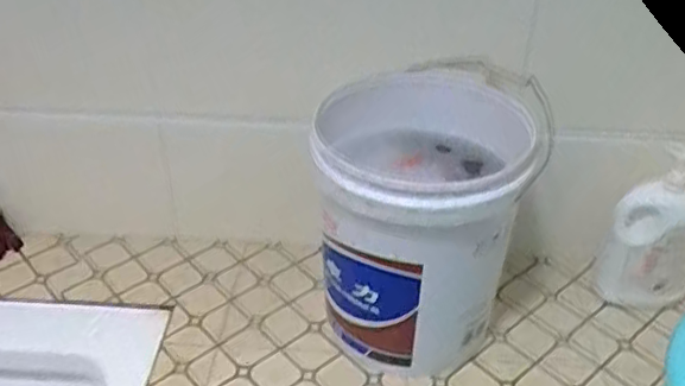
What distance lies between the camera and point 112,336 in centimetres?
116.6

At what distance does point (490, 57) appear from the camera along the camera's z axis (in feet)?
3.425

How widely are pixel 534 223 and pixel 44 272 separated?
2.959 ft

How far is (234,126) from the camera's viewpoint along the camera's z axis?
1220 mm

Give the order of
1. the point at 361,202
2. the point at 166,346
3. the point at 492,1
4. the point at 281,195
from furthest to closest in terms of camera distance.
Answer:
1. the point at 281,195
2. the point at 166,346
3. the point at 492,1
4. the point at 361,202

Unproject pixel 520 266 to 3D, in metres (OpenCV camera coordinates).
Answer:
(0.299, 0.123, 1.174)

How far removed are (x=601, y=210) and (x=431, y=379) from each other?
0.402 metres

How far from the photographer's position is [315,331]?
3.731ft

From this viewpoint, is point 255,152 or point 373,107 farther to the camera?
point 255,152

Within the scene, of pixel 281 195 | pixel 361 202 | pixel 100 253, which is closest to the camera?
pixel 361 202

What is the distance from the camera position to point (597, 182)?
114.2 centimetres

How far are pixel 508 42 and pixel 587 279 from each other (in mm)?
446

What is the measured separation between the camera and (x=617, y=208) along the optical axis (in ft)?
3.679

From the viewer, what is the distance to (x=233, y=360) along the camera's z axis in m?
1.089

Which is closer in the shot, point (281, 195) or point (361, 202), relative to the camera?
point (361, 202)

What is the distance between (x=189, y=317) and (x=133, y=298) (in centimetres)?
12.9

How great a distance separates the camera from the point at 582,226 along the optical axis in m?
1.168

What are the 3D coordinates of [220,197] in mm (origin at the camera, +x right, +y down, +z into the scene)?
(-270, 10, 1537)

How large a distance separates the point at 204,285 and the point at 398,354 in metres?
0.375

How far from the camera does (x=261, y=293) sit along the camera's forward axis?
1195mm

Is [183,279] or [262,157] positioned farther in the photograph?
[262,157]

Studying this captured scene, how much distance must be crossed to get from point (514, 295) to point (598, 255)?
0.156m

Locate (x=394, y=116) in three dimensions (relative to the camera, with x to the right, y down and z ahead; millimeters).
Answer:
(79, -116, 1062)
